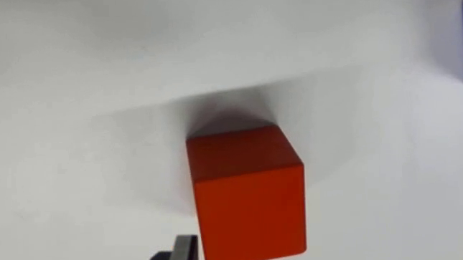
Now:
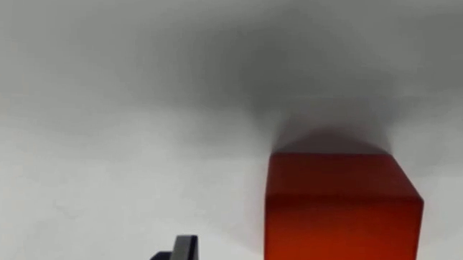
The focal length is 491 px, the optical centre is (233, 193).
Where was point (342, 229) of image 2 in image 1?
[251, 194]
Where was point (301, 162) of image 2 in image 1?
[211, 143]
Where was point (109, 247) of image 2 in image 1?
[65, 236]
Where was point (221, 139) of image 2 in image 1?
[144, 134]
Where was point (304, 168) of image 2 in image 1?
[215, 150]
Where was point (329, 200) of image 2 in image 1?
[239, 175]
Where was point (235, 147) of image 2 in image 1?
[156, 138]
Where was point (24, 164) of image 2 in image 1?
out of view
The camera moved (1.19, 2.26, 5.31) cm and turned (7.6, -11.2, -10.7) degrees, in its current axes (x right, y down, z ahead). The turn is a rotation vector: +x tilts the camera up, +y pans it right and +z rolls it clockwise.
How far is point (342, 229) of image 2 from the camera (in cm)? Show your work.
Match in image 1: (251, 194)
Lens distortion: small
Without the rotation = (251, 194) rotated by (-7.6, 11.2, 10.7) degrees = (343, 273)
Shift in y = 273 - 229 = 44 px
Pixels from centre = 273 - 193 = 80 px
Depth = (focal length * move down - pixels from centre * move ahead) / shift = (491 * 2.26 - 80 * 5.31) / 44 = (1109.66 - 424.8) / 44 = 684.86 / 44 = 15.6 cm
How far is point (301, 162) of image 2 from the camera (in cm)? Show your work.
Match in image 1: (211, 143)
Lens distortion: small
Without the rotation = (211, 143) rotated by (-7.6, 11.2, 10.7) degrees = (311, 214)
Shift in y = 214 - 162 = 52 px
Pixels from centre = 214 - 193 = 21 px
Depth = (focal length * move down - pixels from centre * move ahead) / shift = (491 * 2.26 - 21 * 5.31) / 52 = (1109.66 - 111.51) / 52 = 998.15 / 52 = 19.2 cm
